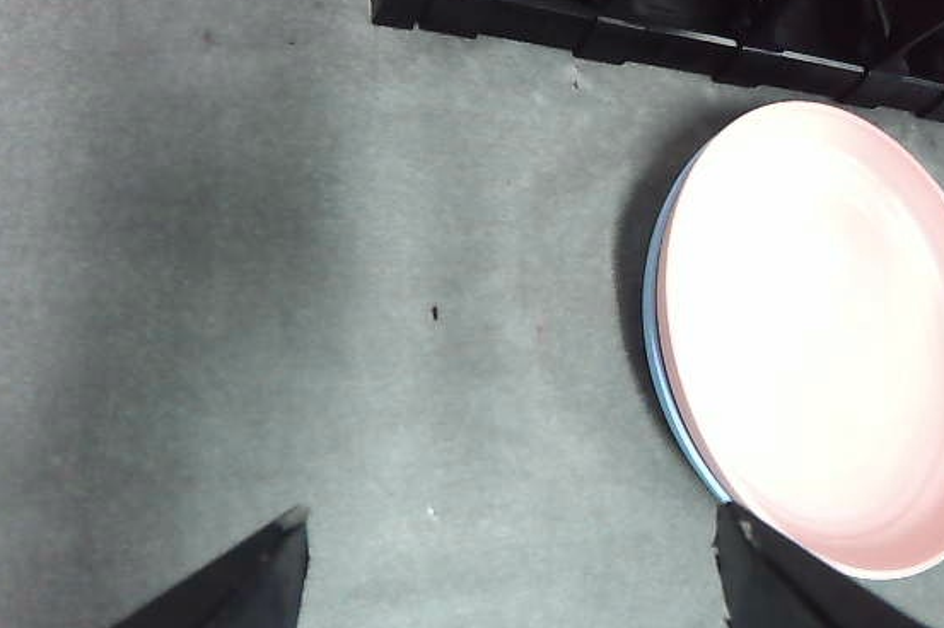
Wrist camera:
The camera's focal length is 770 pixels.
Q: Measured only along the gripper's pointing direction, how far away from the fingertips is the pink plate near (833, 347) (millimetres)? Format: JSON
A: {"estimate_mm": 227}
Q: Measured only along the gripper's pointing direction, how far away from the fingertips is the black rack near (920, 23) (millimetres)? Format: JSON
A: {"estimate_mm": 273}
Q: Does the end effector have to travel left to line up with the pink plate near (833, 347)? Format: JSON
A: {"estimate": false}
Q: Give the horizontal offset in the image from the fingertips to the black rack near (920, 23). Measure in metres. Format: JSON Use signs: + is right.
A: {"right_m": 0.181}
